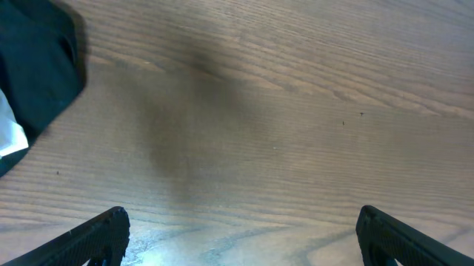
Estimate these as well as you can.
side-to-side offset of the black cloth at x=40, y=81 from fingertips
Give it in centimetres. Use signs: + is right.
-19.4

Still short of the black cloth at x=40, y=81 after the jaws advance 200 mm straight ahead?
nope

